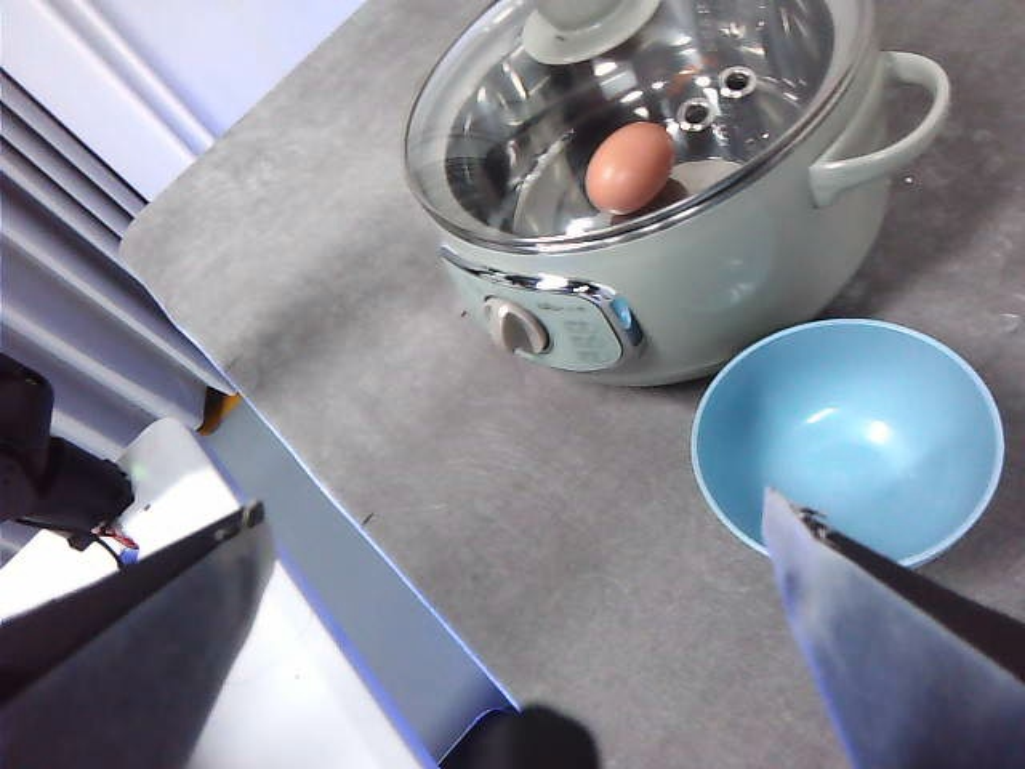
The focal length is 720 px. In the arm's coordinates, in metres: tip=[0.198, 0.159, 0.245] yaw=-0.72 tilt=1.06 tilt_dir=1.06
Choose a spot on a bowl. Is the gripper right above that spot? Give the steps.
Bowl: at (859, 417)
Where the gripper would land: (710, 761)
Gap right in the picture ~ 0.096 m
Gap up in the picture ~ 0.138 m
Picture right, in the arm's axes = (cos(yaw), sin(yaw)) = (cos(-0.72), sin(-0.72)) = (0.752, -0.659)
Picture up, in the arm's axes = (-sin(yaw), cos(yaw)) = (0.659, 0.752)
Move = gap right * picture right + gap up * picture up = 0.096 * (0.752, -0.659) + 0.138 * (0.659, 0.752) = (0.163, 0.041) m
New position = tip + move = (0.198, 0.159) + (0.163, 0.041) = (0.361, 0.200) m
Distance to move = sqrt(0.163**2 + 0.041**2) = 0.168 m
Lined up (within 0.02 m)? 0.168 >= 0.02, so no
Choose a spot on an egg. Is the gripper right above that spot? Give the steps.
Egg: at (631, 164)
Where the gripper would land: (710, 761)
Gap right in the picture ~ 0.014 m (measured parallel to the ground, though from here the point appears left of the landing spot)
Gap up in the picture ~ 0.278 m
Picture right, in the arm's axes = (cos(yaw), sin(yaw)) = (cos(-0.72), sin(-0.72)) = (0.752, -0.659)
Picture up, in the arm's axes = (-sin(yaw), cos(yaw)) = (0.659, 0.752)
Move = gap right * picture right + gap up * picture up = 0.014 * (0.752, -0.659) + 0.278 * (0.659, 0.752) = (0.194, 0.200) m
New position = tip + move = (0.198, 0.159) + (0.194, 0.200) = (0.392, 0.359) m
Distance to move = sqrt(0.194**2 + 0.200**2) = 0.279 m
Lined up (within 0.02 m)? 0.279 >= 0.02, so no
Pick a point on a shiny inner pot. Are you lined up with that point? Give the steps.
Shiny inner pot: at (727, 72)
Where the gripper would land: (710, 761)
Gap right in the picture ~ 0.075 m
Gap up in the picture ~ 0.339 m
Picture right, in the arm's axes = (cos(yaw), sin(yaw)) = (cos(-0.72), sin(-0.72)) = (0.752, -0.659)
Picture up, in the arm's axes = (-sin(yaw), cos(yaw)) = (0.659, 0.752)
Move = gap right * picture right + gap up * picture up = 0.075 * (0.752, -0.659) + 0.339 * (0.659, 0.752) = (0.280, 0.206) m
New position = tip + move = (0.198, 0.159) + (0.280, 0.206) = (0.478, 0.365) m
Distance to move = sqrt(0.280**2 + 0.206**2) = 0.348 m
Lined up (within 0.02 m)? 0.348 >= 0.02, so no
